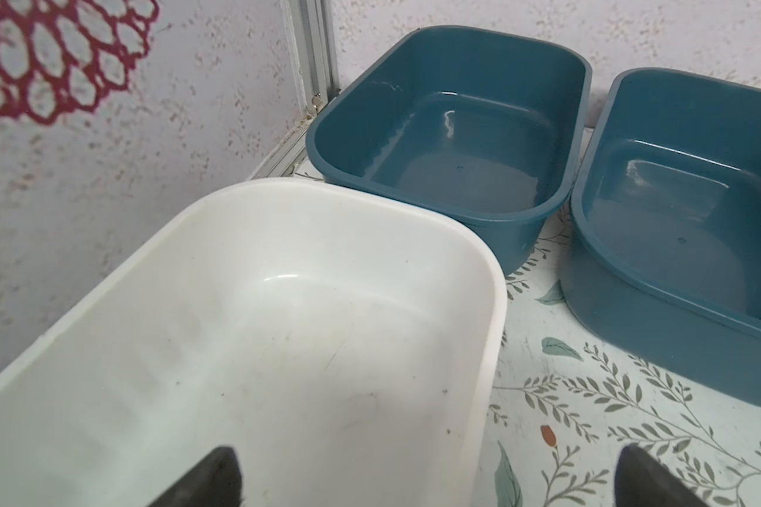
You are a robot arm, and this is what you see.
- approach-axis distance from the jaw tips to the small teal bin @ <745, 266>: 0.18 m
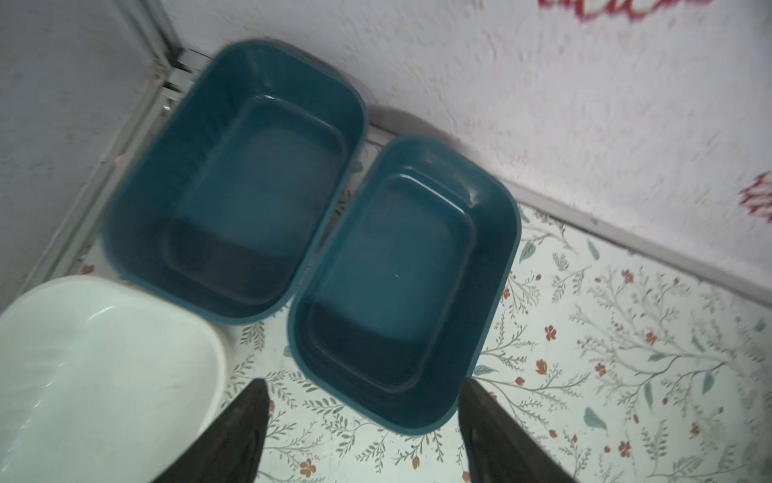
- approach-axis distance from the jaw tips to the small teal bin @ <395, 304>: 0.18 m
